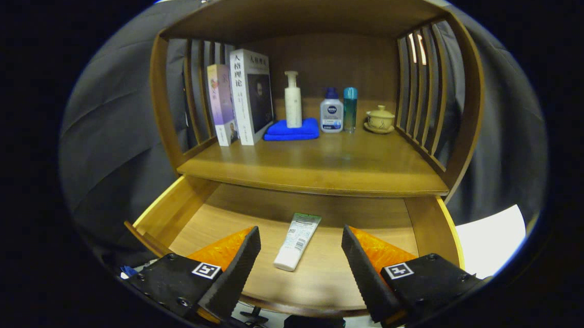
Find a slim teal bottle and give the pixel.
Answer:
[350, 108]

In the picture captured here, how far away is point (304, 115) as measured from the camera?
0.52 m

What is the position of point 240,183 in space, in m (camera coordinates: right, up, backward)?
(-0.085, -0.037, -0.269)

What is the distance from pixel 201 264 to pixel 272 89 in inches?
21.26

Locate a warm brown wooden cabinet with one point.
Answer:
(311, 13)

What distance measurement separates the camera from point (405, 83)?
345 millimetres

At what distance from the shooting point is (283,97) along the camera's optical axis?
19.66 inches

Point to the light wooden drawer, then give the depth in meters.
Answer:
[177, 203], 0.289 meters

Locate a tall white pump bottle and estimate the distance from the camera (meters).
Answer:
(293, 100), 0.405 meters

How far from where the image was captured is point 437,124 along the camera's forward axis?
8.53 inches

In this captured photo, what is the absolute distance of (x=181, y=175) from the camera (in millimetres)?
322

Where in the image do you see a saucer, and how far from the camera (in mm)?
[380,130], 399 mm

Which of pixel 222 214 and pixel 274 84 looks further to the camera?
pixel 274 84

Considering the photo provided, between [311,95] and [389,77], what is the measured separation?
10.20 inches

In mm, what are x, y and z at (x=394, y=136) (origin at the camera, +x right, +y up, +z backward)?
(278, 88, -391)

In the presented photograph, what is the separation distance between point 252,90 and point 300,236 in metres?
0.36

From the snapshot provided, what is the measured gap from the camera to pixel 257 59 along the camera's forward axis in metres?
0.34

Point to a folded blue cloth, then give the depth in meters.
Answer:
(291, 130), 0.398 meters

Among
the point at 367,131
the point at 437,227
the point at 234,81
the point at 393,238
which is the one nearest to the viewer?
the point at 437,227

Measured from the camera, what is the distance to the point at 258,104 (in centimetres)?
39.0

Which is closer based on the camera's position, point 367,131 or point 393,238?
point 393,238

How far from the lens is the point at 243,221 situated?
0.32 m

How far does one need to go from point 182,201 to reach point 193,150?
0.14m
